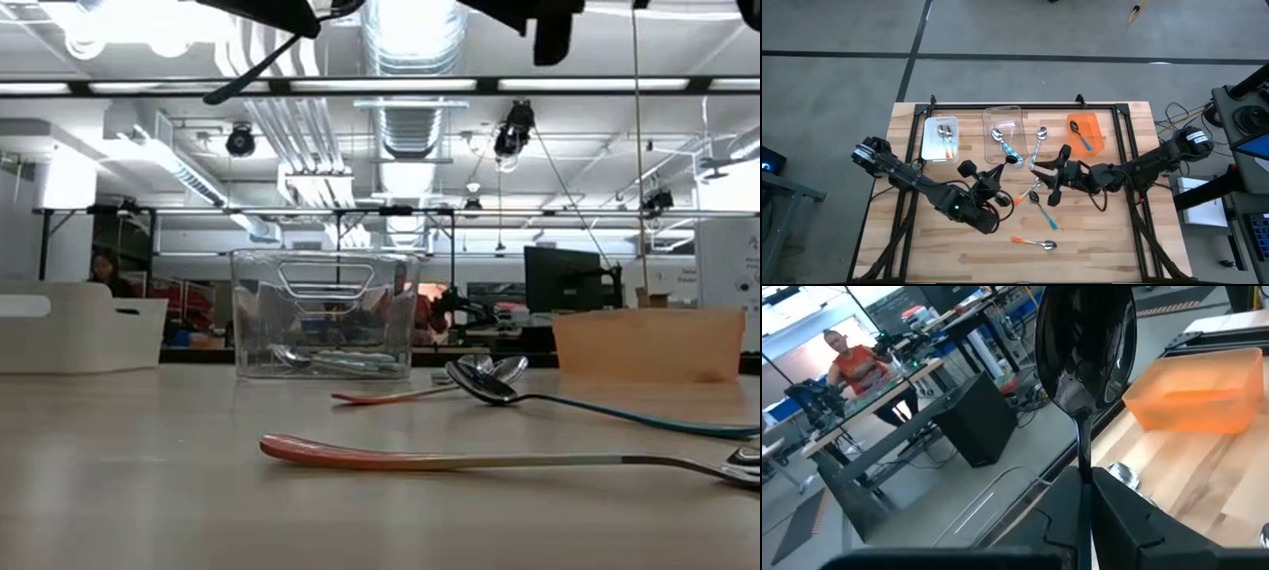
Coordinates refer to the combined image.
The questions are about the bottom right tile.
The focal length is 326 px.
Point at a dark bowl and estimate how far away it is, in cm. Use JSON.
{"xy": [1085, 325], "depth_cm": 10.7}
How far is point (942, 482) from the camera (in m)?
2.776
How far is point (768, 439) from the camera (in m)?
4.557
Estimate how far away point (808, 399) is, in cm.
272.3
